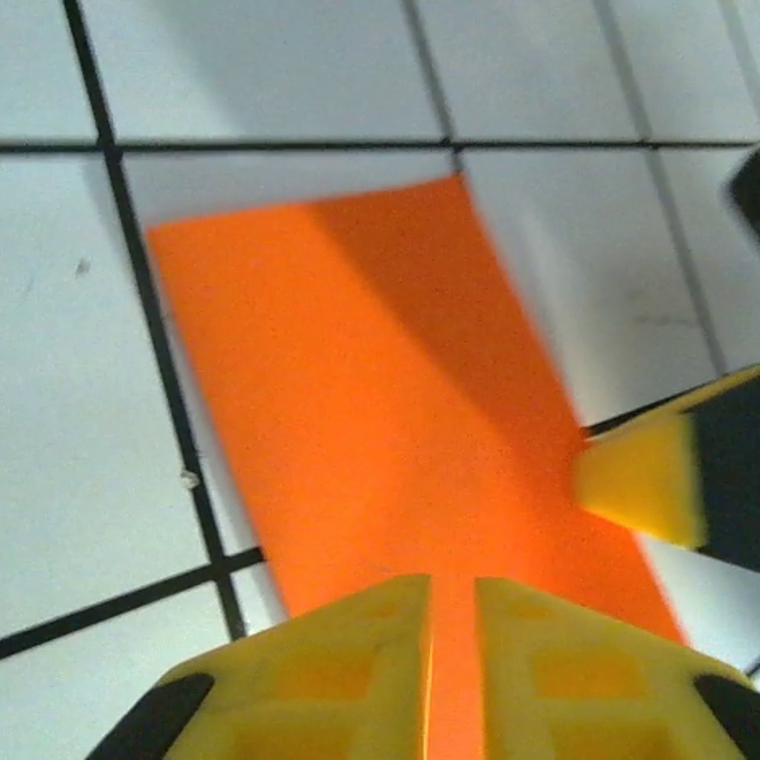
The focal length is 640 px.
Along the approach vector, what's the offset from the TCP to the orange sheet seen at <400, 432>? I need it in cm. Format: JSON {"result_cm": 7.9}
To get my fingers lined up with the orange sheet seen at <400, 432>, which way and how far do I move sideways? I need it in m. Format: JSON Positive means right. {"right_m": -0.013}
